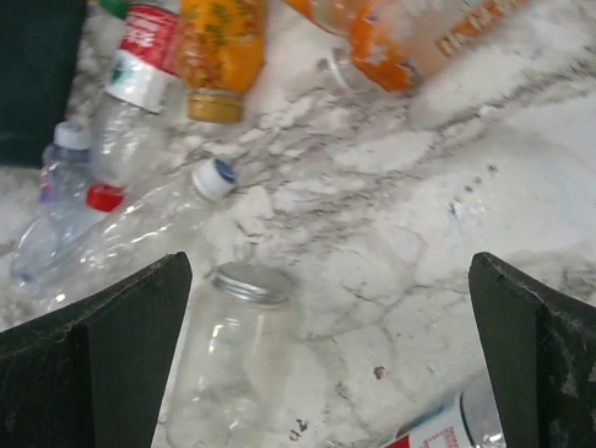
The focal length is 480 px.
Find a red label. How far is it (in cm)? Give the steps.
Pixel: (150, 34)
Edges: (147, 63), (160, 9)
Size in pixels = √((160 − 147)² + (63 − 9)²) = 56 px
Actual size ≈ 4.5 cm
Depth = focal length × actual size / size in pixels = 480 × 4.5 / 56 = 38.6 cm
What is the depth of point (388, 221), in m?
0.331
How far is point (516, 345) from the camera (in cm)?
10.9
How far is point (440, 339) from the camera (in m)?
0.307
